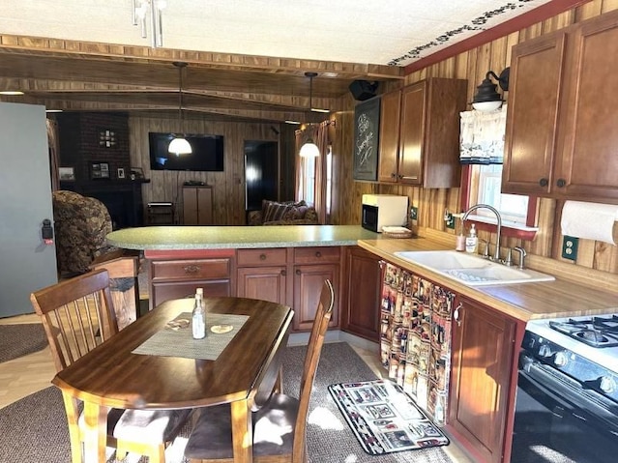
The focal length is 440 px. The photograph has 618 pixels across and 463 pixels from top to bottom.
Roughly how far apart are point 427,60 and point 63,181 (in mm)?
6990

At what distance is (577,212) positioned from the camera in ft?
6.69

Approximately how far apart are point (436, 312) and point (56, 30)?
3.15m

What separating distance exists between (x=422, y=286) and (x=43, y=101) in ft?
21.0

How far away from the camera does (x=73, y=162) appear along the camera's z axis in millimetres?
8026

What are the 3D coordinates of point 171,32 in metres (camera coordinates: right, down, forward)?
(-0.96, -1.39, 3.04)

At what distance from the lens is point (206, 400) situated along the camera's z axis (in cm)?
136

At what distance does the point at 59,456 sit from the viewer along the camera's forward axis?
2.21 meters

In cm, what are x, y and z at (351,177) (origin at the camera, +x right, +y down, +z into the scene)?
(51, -65, 522)

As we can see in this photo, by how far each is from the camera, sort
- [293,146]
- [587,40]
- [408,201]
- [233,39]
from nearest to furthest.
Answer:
[587,40] < [233,39] < [408,201] < [293,146]

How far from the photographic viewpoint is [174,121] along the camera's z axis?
31.7 ft

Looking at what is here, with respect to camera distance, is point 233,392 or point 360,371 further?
point 360,371

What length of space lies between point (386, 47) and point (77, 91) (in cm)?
391

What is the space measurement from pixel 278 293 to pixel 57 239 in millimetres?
3823

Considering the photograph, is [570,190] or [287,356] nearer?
[570,190]

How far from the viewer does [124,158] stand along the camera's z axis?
889 cm

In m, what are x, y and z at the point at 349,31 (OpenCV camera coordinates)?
(0.28, -1.36, 2.97)

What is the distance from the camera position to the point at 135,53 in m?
3.43

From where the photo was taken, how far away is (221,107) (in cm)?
717

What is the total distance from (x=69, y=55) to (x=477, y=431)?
12.5 feet

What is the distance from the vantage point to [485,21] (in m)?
2.71

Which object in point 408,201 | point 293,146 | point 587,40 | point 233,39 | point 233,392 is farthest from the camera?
point 293,146

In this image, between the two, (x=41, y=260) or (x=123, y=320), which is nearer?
(x=123, y=320)
